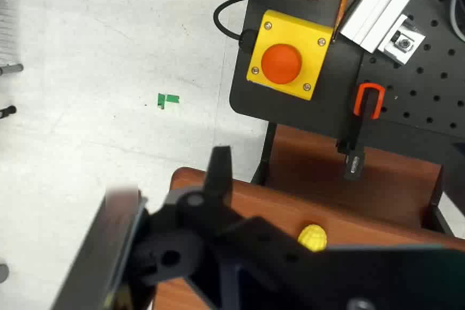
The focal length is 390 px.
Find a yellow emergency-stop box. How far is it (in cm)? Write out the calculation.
Pixel: (291, 54)
Opposite edges: (277, 90), (299, 18)
Size in pixels = √((299 - 277)² + (90 - 18)²) = 75 px
Actual size ≈ 8.5 cm
Distance from the camera = focal length × actual size / size in pixels = 390 × 8.5 / 75 = 44.2 cm
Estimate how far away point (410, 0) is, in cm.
42.2
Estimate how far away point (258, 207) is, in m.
0.45
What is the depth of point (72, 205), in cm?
144.5
